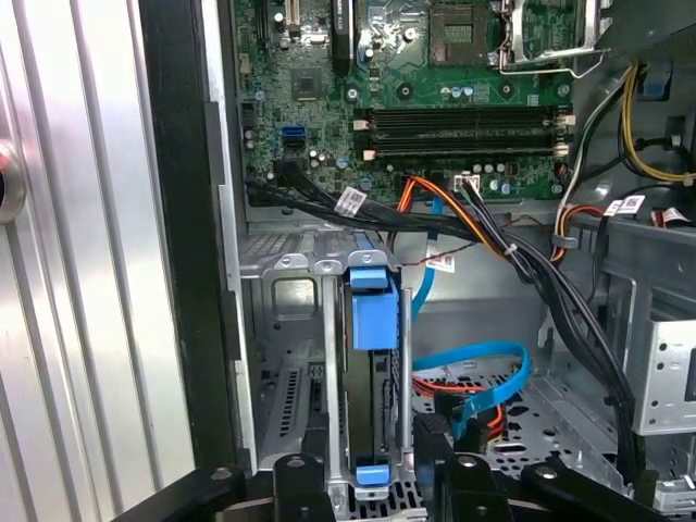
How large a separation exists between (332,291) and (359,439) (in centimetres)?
8.0

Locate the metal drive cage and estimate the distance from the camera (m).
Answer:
(299, 327), 0.362 m

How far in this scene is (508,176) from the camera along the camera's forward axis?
32.6 centimetres

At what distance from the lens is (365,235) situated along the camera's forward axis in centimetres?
27.8

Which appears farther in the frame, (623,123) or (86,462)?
(86,462)

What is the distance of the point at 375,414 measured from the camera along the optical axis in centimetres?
21.6

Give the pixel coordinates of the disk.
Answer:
(372, 393)

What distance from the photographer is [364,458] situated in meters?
0.22

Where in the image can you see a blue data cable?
[513,384]

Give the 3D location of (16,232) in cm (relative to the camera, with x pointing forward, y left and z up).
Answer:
(34.0, 26.2, 2.7)

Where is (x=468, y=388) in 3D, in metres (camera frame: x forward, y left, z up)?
(0.348, -0.099, -0.099)

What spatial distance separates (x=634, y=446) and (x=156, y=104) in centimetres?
29.0

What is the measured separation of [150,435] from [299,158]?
0.28 m

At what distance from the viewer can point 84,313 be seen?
35.7 cm

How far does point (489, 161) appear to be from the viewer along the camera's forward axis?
1.049ft

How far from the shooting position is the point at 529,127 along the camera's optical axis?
0.32 meters

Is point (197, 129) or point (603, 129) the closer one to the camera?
point (197, 129)

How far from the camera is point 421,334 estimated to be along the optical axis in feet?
1.22

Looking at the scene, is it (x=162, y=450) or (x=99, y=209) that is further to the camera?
(x=162, y=450)

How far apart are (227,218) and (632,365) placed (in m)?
0.25
